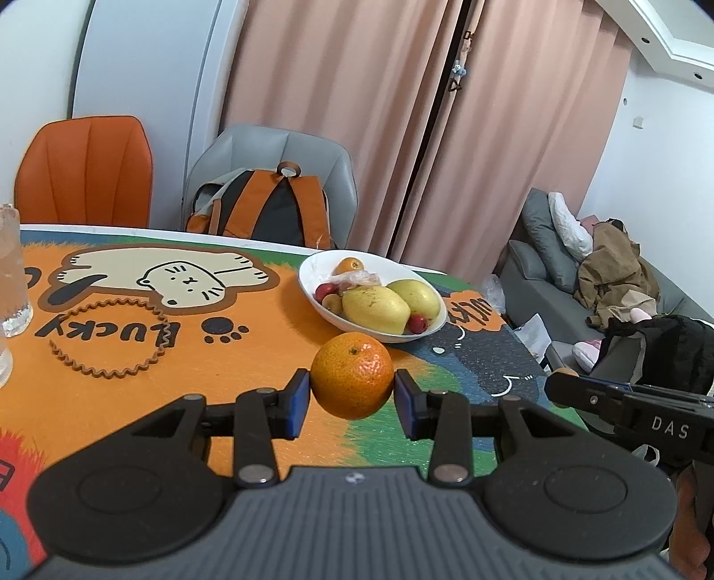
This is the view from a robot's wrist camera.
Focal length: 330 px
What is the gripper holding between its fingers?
An orange fruit
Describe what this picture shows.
A black gripper holds an orange fruit above a table with a colorful cartoon-patterned cover, with a white bowl of fruit, chairs, pink curtains and a grey sofa beyond it.
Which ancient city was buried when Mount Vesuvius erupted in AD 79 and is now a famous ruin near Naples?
The city was Pompeii.
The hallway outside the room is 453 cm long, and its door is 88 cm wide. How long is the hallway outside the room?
453 cm
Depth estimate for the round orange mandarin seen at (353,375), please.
That's 13.2cm.
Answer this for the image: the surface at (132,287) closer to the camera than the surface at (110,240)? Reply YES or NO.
YES
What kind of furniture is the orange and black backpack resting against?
Chair
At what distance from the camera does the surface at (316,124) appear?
It's 138.8cm away.
